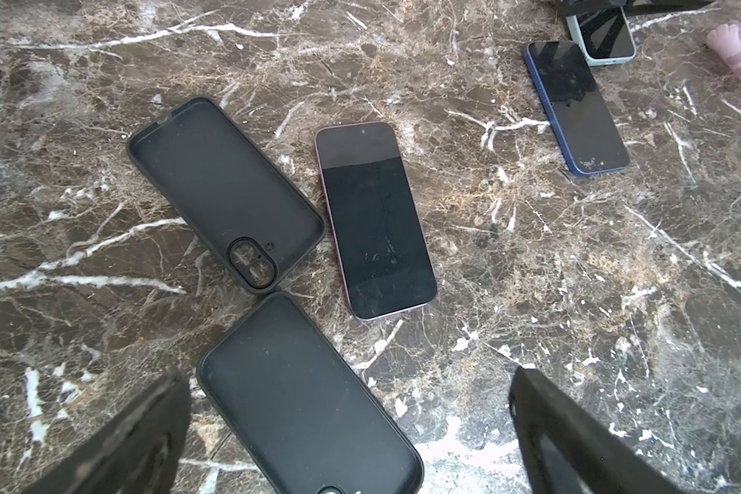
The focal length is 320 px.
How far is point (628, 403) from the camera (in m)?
0.255
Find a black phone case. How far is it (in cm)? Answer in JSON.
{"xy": [318, 433], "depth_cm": 20.9}
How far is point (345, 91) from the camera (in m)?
0.298
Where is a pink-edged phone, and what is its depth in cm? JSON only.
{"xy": [389, 279], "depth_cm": 24.3}
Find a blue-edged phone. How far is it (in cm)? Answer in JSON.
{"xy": [588, 137], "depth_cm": 32.7}
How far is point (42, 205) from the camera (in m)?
0.221
